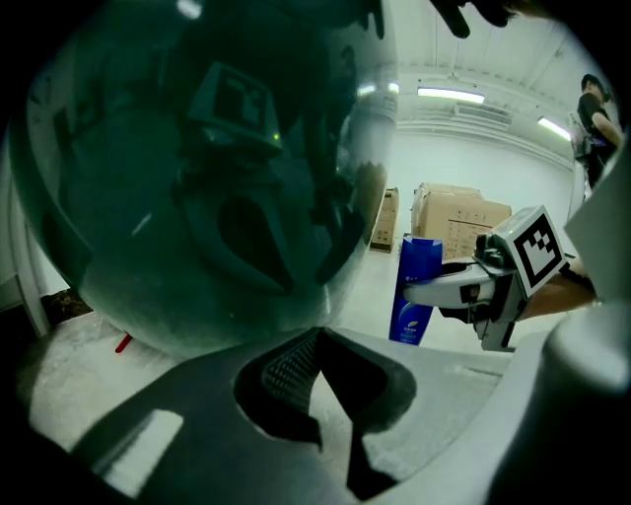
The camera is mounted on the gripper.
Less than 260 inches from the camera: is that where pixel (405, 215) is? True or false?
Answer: true
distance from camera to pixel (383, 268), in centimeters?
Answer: It's 75.8 centimeters away.
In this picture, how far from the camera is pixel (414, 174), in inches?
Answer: Roughly 102.5 inches.
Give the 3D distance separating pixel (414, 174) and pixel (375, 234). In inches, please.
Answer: Just about 103.5 inches.
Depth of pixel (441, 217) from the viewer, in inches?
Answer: Estimated at 26.2 inches.
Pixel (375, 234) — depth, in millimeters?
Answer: About 1205 millimeters from the camera.
